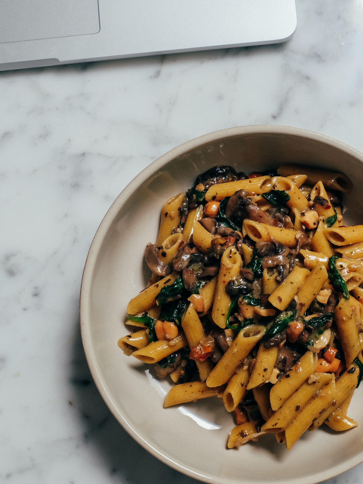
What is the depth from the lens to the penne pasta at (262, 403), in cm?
54.6
